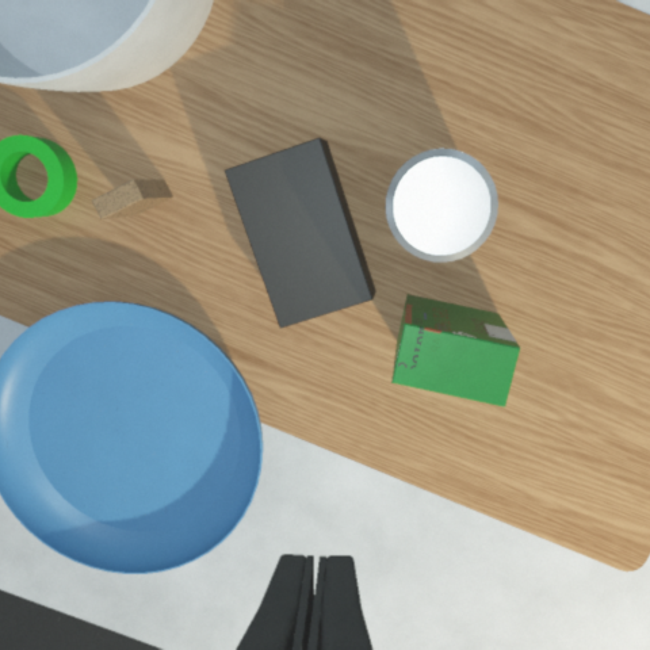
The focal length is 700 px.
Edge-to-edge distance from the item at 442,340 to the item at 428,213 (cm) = 3.8cm
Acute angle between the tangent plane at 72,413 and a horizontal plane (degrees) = 0°
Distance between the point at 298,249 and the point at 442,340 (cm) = 11.6cm
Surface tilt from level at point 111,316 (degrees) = 32°
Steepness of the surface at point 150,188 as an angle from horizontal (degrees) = 90°
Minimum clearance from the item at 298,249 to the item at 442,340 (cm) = 2.1cm
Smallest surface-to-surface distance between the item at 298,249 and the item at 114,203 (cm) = 4.8cm
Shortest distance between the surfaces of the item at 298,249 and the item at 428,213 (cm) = 2.8cm
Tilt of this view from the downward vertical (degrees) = 14°
